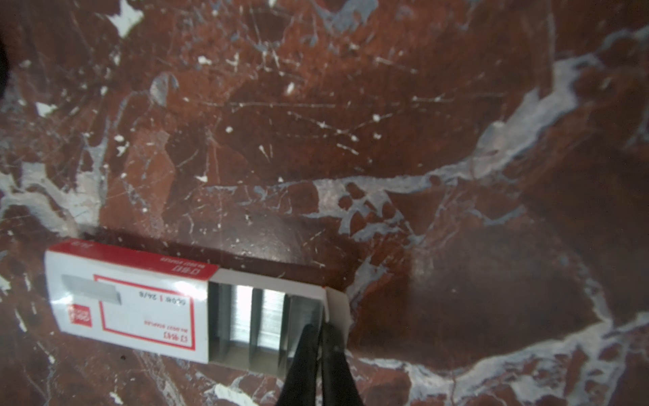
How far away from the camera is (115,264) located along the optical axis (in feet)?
0.295

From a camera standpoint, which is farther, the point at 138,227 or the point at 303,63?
the point at 138,227

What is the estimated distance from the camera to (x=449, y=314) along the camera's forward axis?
0.089m

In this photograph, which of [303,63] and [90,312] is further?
[90,312]

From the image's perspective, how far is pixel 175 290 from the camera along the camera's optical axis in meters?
0.089

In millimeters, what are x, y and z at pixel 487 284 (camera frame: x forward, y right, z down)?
(84, 63, 27)

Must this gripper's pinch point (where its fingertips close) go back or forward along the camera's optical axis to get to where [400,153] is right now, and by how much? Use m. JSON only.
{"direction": "back", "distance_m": 0.017}

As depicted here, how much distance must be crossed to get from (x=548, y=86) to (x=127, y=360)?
20.6 centimetres

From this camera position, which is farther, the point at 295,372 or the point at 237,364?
the point at 237,364

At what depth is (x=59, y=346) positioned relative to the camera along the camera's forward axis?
12.4 centimetres

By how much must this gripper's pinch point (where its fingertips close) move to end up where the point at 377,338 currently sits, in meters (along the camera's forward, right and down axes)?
(0.002, 0.027, 0.002)

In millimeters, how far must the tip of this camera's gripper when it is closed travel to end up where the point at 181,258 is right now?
64

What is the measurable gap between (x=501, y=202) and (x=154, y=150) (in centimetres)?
12.6

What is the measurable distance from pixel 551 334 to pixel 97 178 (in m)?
0.188

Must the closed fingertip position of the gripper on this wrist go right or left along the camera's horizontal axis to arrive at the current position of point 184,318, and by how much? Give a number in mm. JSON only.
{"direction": "left", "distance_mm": 52}

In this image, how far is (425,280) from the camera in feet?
0.286

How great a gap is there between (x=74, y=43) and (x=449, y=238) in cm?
14.9

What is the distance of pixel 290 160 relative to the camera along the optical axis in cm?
8.2

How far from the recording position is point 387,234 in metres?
0.084

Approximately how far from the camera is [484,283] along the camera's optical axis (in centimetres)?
8.4

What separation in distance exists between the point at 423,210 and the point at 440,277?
0.086 ft

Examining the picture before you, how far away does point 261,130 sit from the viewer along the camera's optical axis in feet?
0.265

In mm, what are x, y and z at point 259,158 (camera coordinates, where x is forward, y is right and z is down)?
(83, -21, -16)

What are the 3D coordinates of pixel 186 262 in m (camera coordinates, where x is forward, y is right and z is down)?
(0.095, -0.054, 0.022)

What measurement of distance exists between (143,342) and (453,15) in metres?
0.159
